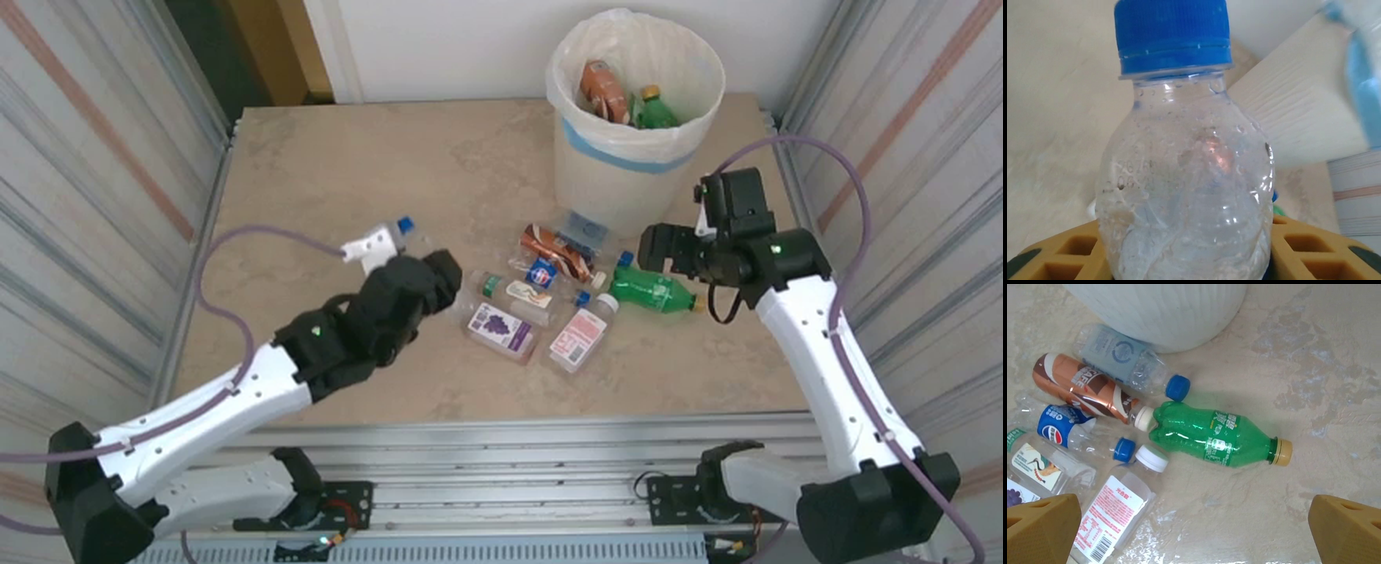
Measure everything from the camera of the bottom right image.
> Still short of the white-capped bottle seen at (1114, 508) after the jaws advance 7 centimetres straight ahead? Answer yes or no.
Yes
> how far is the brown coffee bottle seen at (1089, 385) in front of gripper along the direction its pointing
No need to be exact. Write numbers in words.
Twenty-one centimetres
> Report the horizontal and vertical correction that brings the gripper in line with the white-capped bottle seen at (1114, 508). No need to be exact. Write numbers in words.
Nine centimetres left, then fourteen centimetres down
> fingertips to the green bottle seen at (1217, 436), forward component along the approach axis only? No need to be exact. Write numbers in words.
Fourteen centimetres
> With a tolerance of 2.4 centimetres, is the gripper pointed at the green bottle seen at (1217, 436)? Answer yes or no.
No
